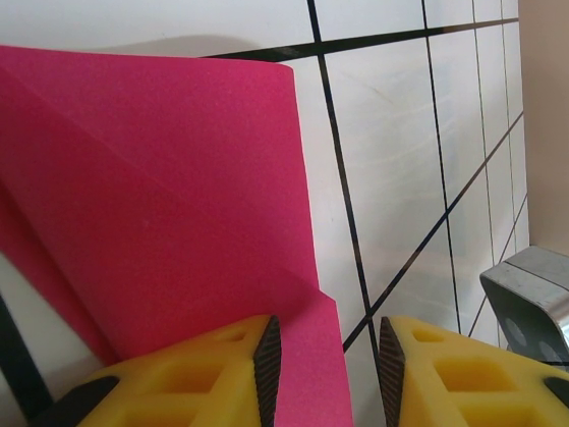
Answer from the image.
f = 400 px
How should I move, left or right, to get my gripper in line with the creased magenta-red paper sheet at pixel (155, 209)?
Hmm, left.
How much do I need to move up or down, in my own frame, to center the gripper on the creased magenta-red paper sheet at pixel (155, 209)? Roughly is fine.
Nudge it 35 millimetres up.
